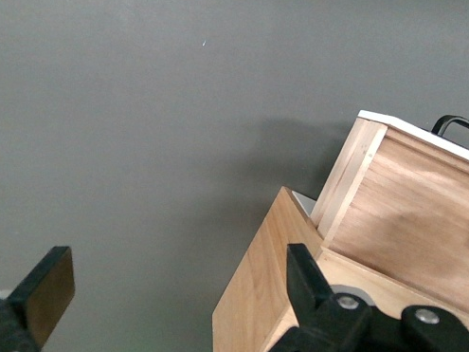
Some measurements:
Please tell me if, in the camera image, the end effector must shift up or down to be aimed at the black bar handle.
up
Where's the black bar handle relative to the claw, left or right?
right
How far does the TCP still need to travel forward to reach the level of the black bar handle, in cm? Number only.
25.3
